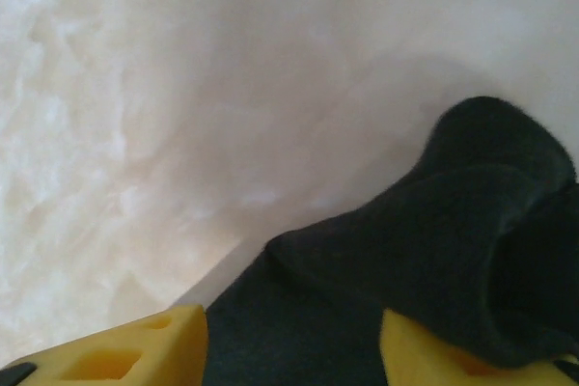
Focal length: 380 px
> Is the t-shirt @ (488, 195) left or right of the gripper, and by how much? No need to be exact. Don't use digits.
four centimetres to the right
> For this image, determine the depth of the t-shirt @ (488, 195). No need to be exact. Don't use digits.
seven centimetres
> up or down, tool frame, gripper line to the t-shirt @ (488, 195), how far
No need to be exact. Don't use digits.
four centimetres up
